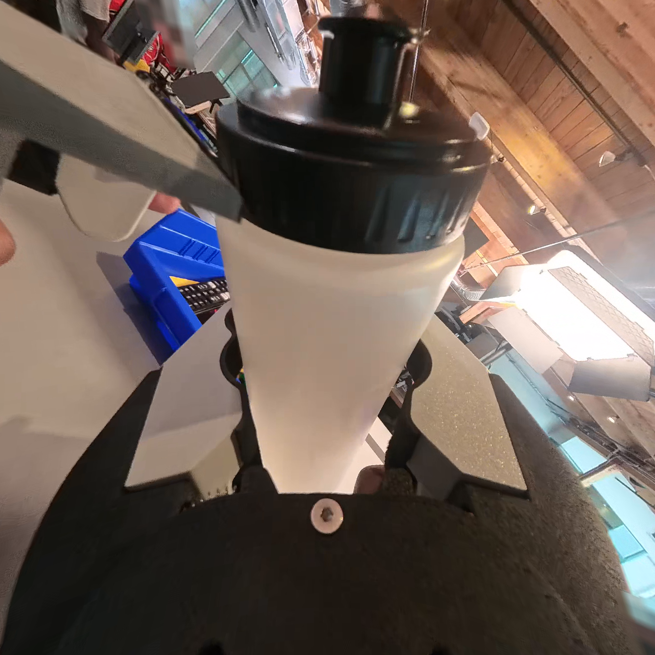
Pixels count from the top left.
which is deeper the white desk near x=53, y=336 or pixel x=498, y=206 Pixel x=498, y=206 is further.
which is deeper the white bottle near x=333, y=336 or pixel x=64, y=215 Pixel x=64, y=215 is further.
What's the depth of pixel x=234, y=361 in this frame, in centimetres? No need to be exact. That's 10 cm.
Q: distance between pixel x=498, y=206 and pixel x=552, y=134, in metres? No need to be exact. Somewhere around 1.25 m.
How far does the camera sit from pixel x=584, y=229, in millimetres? 2896 mm.
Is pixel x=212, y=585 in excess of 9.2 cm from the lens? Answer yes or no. No
